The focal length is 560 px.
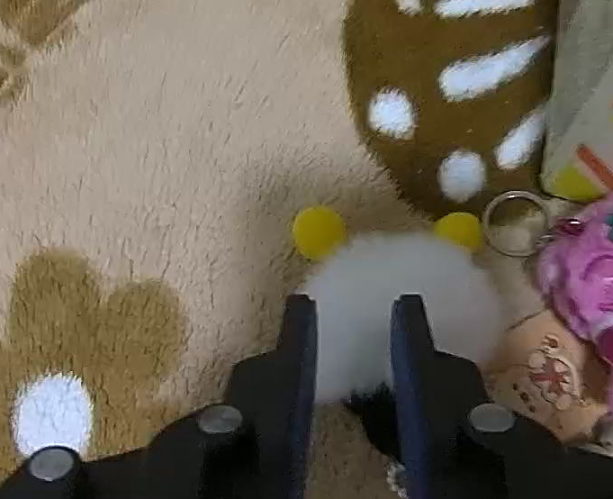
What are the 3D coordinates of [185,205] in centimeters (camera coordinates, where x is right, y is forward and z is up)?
(-4.3, 19.4, 1.5)

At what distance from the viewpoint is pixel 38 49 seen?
8.73 inches

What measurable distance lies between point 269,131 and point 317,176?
0.084 feet

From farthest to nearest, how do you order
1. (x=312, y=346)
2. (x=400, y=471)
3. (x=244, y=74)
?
1. (x=244, y=74)
2. (x=400, y=471)
3. (x=312, y=346)

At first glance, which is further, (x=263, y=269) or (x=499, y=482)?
(x=263, y=269)

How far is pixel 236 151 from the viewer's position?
198mm

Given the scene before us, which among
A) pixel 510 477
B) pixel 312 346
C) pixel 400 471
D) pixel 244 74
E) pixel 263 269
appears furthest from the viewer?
pixel 244 74

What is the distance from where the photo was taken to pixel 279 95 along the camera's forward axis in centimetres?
20.2

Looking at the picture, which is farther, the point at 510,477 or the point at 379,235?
the point at 379,235

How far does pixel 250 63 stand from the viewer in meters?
0.208

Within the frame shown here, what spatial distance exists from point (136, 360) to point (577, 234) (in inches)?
5.68

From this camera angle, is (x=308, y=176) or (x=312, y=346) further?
(x=308, y=176)

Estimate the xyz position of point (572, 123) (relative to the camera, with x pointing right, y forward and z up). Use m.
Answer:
(0.077, 0.145, 0.035)

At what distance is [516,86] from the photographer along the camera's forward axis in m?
0.194

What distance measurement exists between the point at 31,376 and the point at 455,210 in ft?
0.533

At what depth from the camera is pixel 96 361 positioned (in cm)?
18.1

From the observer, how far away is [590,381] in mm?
161

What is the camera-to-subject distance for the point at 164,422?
171 millimetres

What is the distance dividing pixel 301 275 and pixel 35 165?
11.8 cm

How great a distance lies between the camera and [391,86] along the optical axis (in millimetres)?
194

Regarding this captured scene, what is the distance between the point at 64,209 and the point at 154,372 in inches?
2.83

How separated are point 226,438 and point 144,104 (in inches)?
6.38

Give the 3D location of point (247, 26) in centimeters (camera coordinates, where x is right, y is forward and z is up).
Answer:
(-2.5, 21.3, 9.0)
